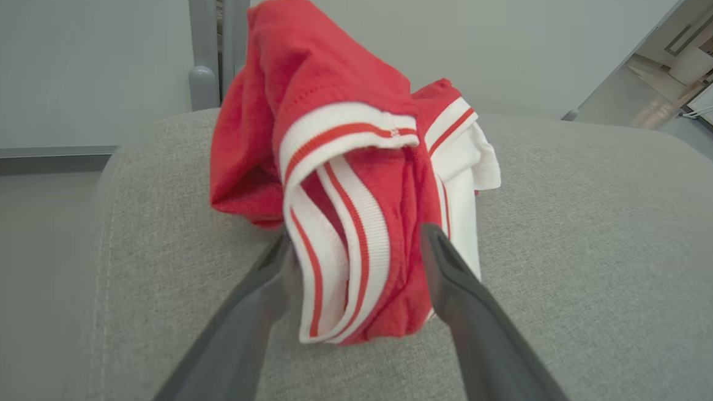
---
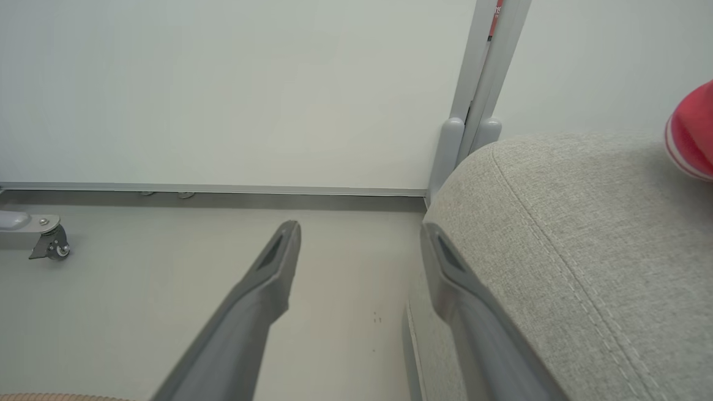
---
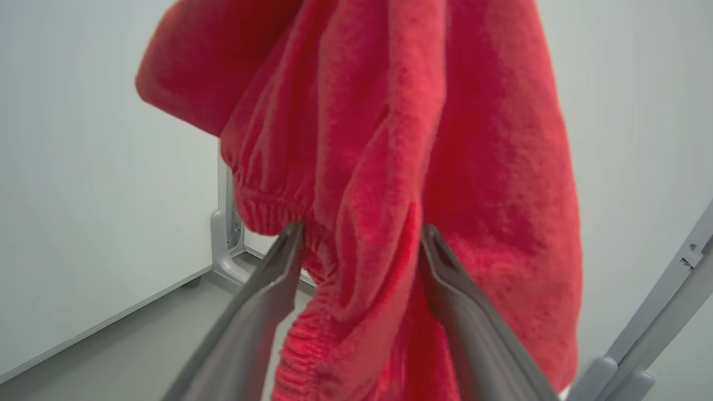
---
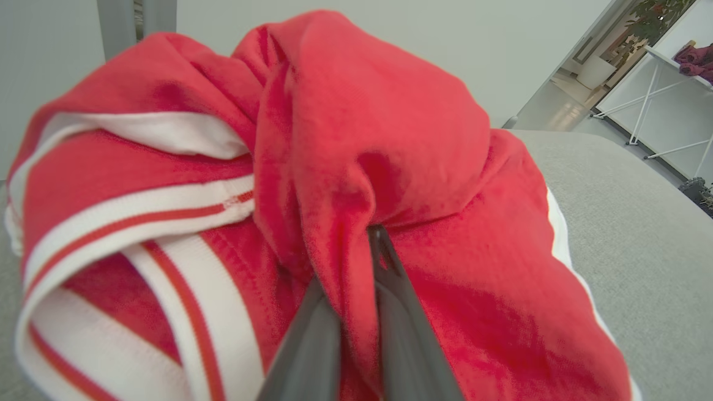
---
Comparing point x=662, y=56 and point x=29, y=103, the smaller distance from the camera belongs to point x=29, y=103.
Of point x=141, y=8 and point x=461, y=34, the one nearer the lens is point x=141, y=8.
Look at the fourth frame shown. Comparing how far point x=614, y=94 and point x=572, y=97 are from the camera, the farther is point x=572, y=97.
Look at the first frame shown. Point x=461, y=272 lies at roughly 8.2 centimeters from the camera.
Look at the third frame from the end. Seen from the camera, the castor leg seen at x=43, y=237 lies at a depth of 53.8 centimeters.
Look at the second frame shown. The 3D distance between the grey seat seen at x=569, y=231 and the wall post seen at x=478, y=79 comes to 41.2 centimeters.
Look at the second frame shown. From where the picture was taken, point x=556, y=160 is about 23.5 centimeters away.
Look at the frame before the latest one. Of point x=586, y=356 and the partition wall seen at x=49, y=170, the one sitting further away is point x=586, y=356.
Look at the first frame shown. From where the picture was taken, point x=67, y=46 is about 39.5 centimeters away.
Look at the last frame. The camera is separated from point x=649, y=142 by 241.6 centimeters.
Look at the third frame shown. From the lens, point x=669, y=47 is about 44.8 centimeters away.
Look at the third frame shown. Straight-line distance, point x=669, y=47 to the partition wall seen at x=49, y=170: 98.2 centimeters.
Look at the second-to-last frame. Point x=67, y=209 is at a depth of 49.3 centimeters.
